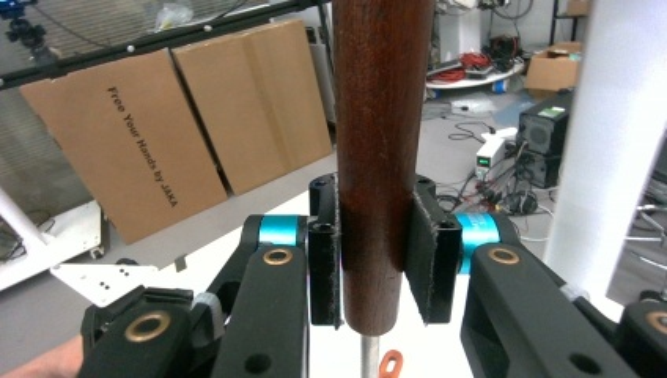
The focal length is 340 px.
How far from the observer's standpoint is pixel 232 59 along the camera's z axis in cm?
188.3

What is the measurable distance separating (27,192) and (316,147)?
1.996 m

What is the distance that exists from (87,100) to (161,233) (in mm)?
815

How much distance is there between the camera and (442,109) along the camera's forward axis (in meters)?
2.727

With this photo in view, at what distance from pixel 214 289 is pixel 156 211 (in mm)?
2171

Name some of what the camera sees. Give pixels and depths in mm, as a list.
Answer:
- handle (381, 158): 80 mm

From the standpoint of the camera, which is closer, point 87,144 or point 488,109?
point 87,144

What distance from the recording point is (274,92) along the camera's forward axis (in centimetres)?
206.9

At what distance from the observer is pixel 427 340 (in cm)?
42.8

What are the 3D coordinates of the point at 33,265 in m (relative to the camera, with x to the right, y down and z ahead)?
(-1.666, 0.429, 1.883)

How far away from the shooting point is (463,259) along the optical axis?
8.0 cm

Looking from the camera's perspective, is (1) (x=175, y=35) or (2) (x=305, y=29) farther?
(2) (x=305, y=29)

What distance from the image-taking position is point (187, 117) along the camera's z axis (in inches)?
74.92

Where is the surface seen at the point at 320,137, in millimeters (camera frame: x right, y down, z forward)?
(-94, -344, 2346)

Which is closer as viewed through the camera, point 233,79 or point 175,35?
point 175,35

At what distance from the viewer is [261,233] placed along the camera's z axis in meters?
0.081

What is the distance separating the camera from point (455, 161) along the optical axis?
6.757 feet

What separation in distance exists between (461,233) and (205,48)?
6.604 ft
